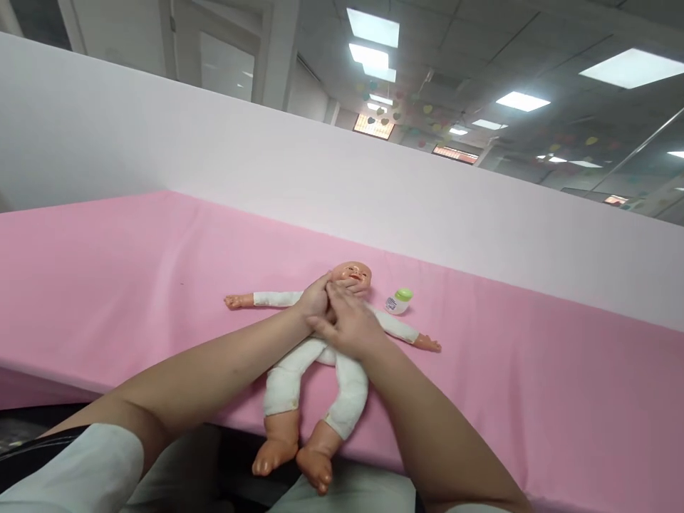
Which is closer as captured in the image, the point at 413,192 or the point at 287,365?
the point at 287,365

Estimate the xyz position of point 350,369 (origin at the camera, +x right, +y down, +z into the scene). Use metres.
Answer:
(0.014, 0.233, 0.346)

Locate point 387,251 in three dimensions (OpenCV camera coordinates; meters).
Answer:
(0.200, -0.026, 0.978)

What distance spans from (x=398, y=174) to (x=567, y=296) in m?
1.044

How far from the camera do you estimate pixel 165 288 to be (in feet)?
1.569

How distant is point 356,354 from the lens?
33.3cm

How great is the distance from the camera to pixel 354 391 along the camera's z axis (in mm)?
322

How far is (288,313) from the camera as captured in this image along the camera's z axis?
1.193ft

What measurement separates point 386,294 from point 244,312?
15.81 inches

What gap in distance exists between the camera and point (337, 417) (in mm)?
293

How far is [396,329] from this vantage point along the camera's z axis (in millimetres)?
504

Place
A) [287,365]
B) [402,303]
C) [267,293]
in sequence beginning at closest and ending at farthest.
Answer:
[287,365] → [267,293] → [402,303]

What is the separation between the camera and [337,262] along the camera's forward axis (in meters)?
0.766

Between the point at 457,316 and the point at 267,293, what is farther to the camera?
the point at 457,316

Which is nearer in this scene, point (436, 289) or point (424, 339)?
point (424, 339)

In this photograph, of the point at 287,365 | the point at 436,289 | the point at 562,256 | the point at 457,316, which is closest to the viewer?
the point at 287,365

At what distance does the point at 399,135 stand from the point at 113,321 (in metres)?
8.990

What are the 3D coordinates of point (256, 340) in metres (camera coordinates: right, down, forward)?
(-0.124, 0.161, 0.323)

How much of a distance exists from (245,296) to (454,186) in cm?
80.9

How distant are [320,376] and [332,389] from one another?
32mm

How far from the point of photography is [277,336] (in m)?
0.340

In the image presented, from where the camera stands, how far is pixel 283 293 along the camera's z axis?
0.515 m

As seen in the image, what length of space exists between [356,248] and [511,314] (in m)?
0.617
